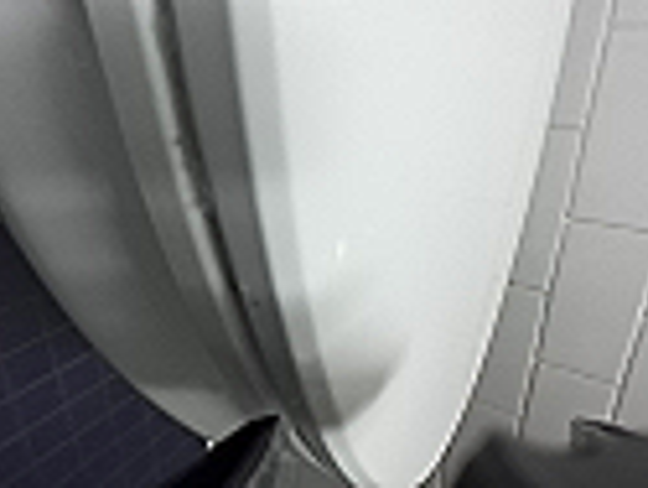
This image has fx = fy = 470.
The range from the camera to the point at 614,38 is 35.0 centimetres.
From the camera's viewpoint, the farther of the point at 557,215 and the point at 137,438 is the point at 137,438.
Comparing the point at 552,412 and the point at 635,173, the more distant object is the point at 552,412.
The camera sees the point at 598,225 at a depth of 39.1 centimetres.
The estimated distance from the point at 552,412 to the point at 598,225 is 20.0 centimetres.
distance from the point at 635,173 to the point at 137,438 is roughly 70.5 centimetres
